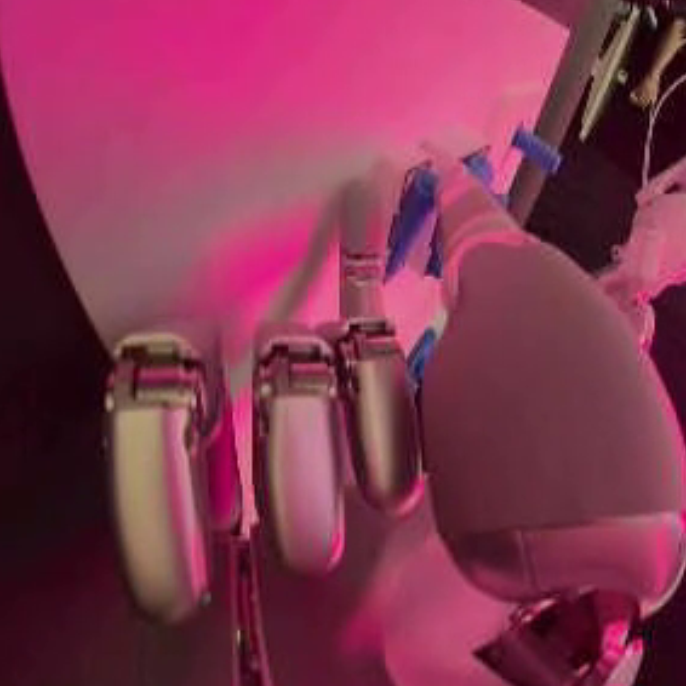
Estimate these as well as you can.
the point at (224, 158) ↔ the white task board @ (183, 100) distance = 0.02 m
farther one between the point at (553, 27) and the point at (255, 139) = the point at (553, 27)
viewer distance to the white task board @ (183, 100) = 0.06 m
the point at (677, 253) depth (from camera) = 0.23 m
closer: the point at (551, 3) or the point at (224, 158) = the point at (224, 158)
